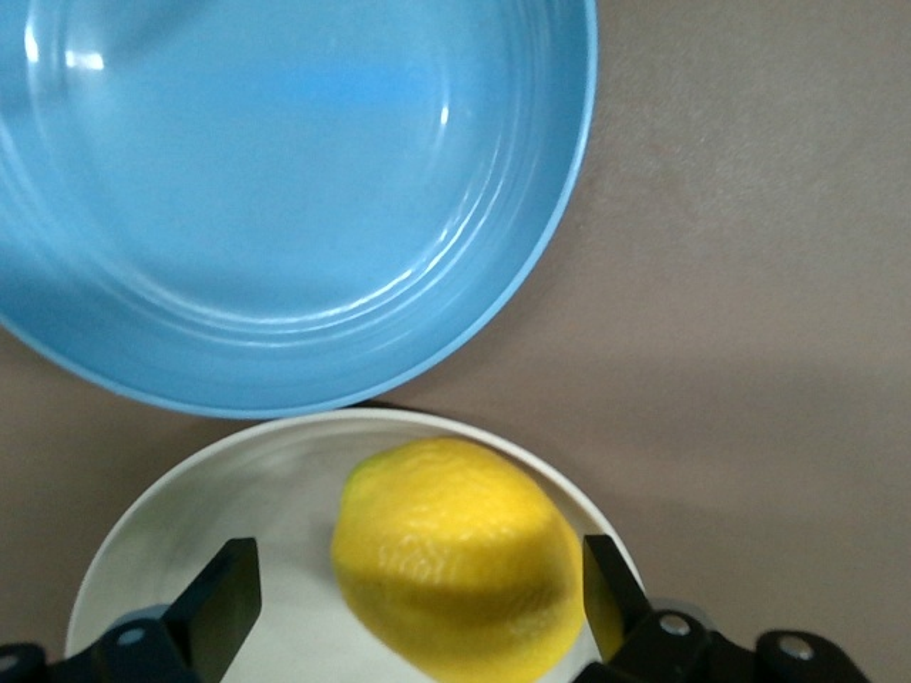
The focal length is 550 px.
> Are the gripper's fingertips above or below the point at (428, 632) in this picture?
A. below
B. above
B.
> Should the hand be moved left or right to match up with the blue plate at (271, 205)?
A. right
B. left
B.
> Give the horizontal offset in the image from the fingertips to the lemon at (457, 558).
Right by 1.0 cm
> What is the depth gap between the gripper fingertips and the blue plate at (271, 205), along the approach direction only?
1.8 cm
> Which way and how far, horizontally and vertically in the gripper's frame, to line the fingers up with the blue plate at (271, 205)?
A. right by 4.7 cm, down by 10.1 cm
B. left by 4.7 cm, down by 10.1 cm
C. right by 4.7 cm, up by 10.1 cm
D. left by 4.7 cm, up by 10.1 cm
D.
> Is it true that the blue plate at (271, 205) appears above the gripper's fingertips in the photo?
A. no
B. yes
B.
